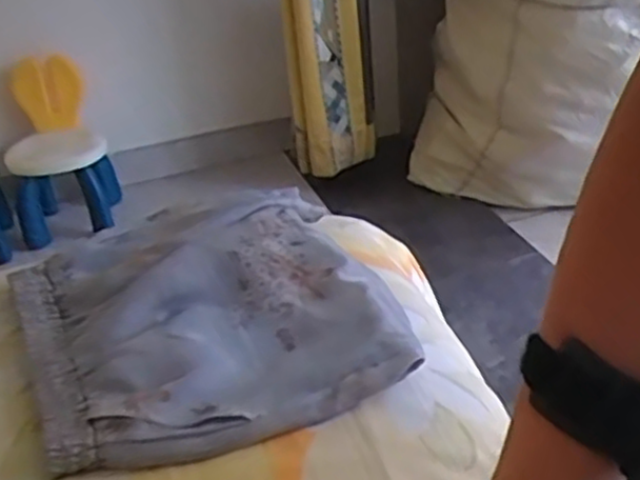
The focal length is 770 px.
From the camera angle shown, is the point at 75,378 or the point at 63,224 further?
the point at 63,224

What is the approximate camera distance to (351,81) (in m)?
1.921

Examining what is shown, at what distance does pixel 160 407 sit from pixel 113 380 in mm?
54

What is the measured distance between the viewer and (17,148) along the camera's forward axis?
1.791m

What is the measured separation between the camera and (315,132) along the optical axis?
6.177 ft

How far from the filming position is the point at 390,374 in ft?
2.071

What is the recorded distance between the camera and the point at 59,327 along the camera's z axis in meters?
0.731

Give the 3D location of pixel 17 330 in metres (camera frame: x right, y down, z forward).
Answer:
(-0.282, 0.084, 0.734)

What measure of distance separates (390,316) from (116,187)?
1428 millimetres

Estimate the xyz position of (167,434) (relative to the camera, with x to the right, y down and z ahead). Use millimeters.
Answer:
(-116, 149, 599)

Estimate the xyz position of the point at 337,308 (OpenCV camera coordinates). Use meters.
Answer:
(0.016, 0.064, 0.715)

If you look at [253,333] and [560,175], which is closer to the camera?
[253,333]

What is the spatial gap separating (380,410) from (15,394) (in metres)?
0.315

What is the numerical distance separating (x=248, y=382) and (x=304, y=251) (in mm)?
165

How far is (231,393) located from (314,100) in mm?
1322

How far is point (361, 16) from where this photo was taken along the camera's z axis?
191.1 centimetres

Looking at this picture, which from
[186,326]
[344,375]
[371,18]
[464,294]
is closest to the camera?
[344,375]

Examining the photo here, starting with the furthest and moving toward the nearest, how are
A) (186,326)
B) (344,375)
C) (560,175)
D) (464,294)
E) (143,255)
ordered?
(560,175)
(464,294)
(143,255)
(186,326)
(344,375)

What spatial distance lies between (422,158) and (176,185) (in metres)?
0.667

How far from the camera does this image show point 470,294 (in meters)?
1.512

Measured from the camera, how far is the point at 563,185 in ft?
5.916

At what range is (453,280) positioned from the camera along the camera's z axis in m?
1.565

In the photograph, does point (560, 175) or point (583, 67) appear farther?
point (560, 175)
